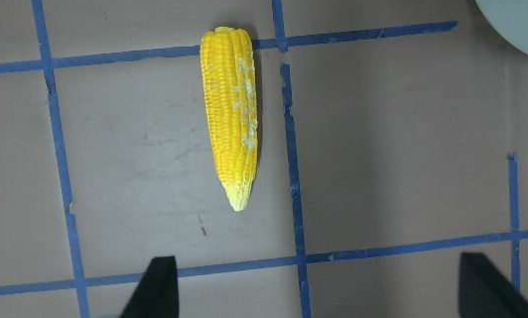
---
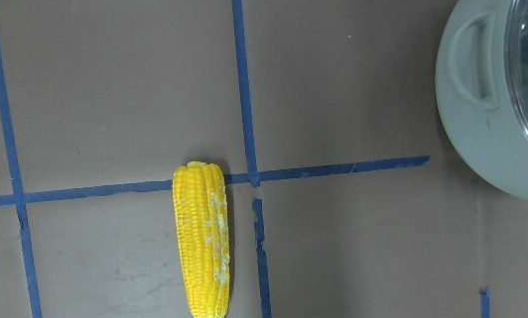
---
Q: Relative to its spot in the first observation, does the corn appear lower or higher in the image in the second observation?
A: lower
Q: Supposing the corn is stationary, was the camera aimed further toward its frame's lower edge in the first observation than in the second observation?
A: yes
